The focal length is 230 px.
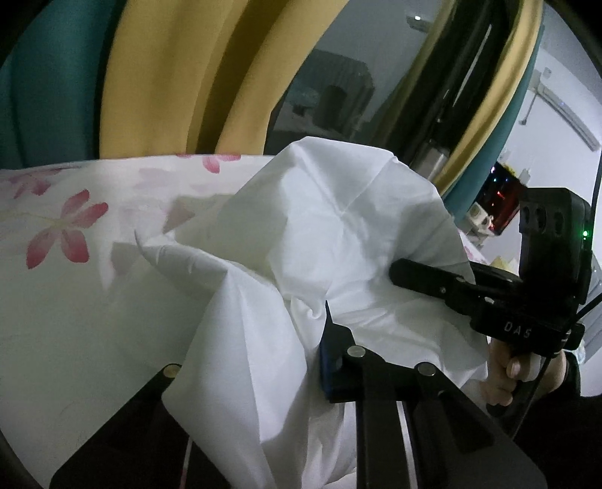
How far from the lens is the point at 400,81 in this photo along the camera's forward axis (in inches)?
31.75

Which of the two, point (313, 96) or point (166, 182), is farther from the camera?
point (313, 96)

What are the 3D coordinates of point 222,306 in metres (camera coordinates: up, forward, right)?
(-0.020, 0.073, -0.026)

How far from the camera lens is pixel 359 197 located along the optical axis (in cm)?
14.3

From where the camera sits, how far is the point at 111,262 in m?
0.15

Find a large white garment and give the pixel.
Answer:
(320,233)

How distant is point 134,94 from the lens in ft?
0.54

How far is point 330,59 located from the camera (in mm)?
543

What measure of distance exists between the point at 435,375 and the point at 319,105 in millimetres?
806

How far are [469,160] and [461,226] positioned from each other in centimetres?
35.4

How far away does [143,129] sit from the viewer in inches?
8.25

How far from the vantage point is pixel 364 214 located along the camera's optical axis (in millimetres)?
148

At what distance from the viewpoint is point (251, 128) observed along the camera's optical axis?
0.30 m

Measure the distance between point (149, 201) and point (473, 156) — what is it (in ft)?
3.63

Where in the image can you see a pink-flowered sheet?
[64,230]

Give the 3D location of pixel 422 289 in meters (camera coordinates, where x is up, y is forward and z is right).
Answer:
(-0.030, 0.142, 0.085)

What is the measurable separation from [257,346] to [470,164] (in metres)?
1.14

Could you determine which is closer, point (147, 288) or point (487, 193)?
point (147, 288)

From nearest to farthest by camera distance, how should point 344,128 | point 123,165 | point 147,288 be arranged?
point 147,288, point 123,165, point 344,128
